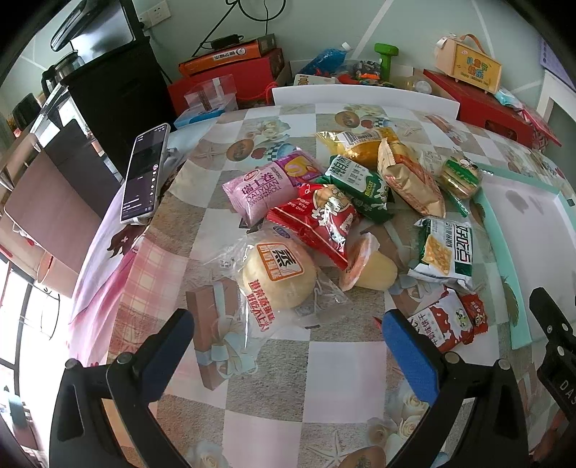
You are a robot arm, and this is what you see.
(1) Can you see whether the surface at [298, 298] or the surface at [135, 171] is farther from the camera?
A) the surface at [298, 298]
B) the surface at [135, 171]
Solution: B
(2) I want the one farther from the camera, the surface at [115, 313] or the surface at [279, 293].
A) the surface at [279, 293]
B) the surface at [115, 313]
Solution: B
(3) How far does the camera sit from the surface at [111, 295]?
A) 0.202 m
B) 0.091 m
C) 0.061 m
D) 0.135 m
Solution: A
